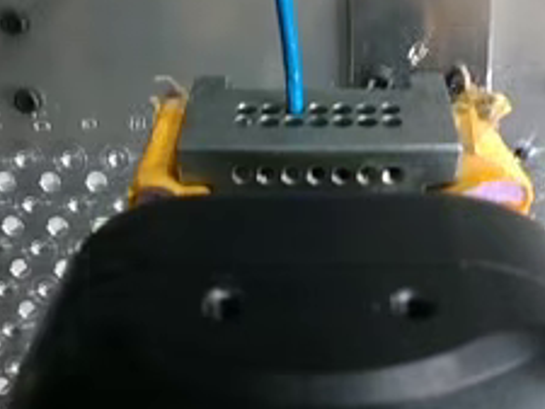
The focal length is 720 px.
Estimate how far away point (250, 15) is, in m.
0.275
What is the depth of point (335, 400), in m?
0.068
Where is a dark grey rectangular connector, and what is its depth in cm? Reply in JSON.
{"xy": [374, 139], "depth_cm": 12.3}
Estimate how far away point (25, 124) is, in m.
0.300
